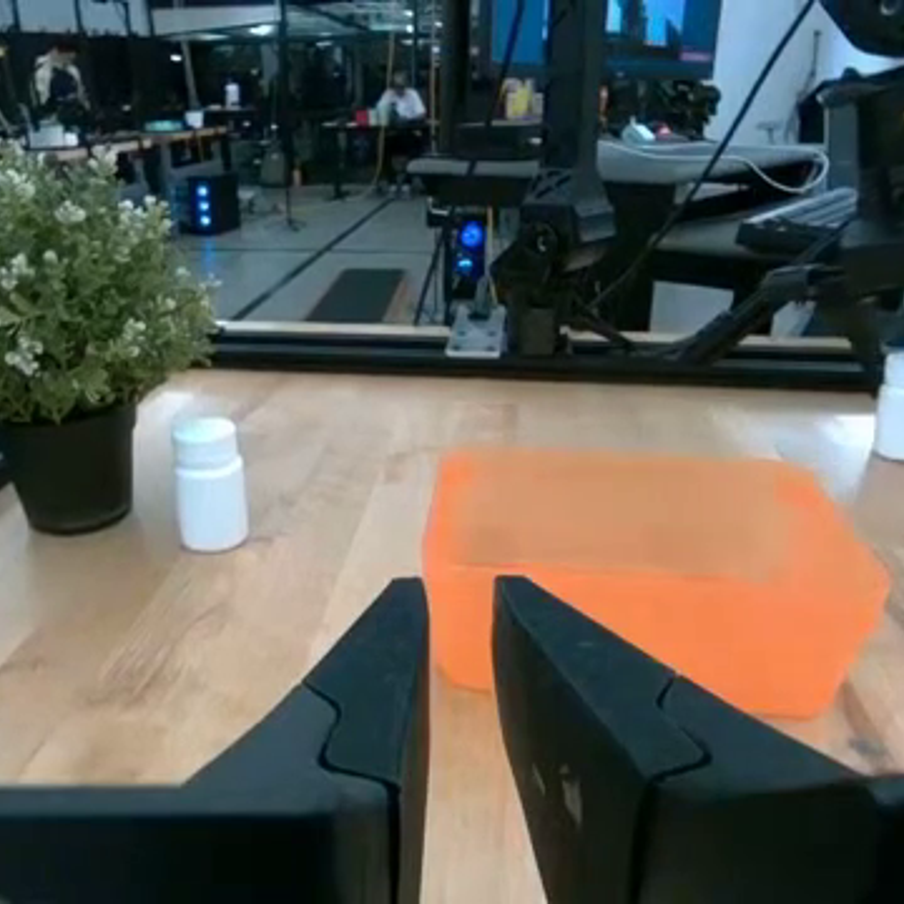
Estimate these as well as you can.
From the fingertips, how far forward (along the gripper axis) is the white bottle cap seen at (207,435)? Answer in cm. Just the number.
Answer: 32.4
What's the horizontal offset of the white bottle cap seen at (207,435) from the tool tip in this view? Answer in cm.
Answer: left by 10.5
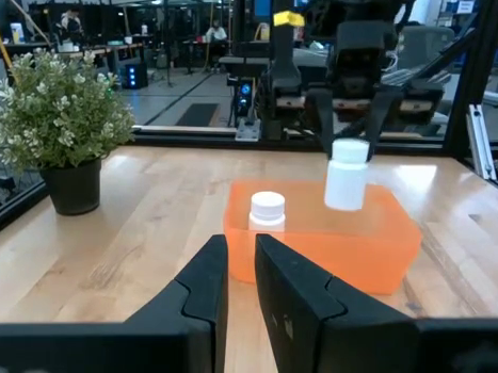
From the fingertips, how far forward (along the gripper axis) is the white bottle cap seen at (349,149)? Answer in cm. Just the number.
Answer: 24.1
What's the horizontal offset of the white bottle cap seen at (349,149) from the tool tip in this view? Answer in cm.
Answer: right by 13.2
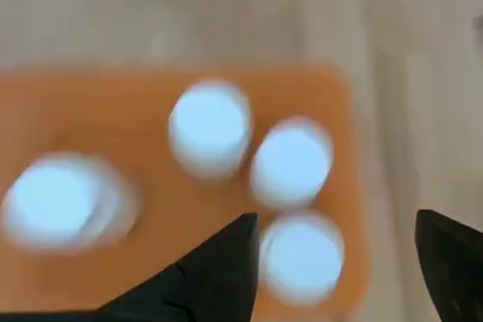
From the fingertips, how far forward (along the gripper axis) is the white bottle cap seen at (209,117)? Answer in cm. Just the number.
Answer: 7.4
What's the horizontal offset of the white bottle cap seen at (209,117) from the tool tip in this view? Answer in cm.
Answer: left by 5.1
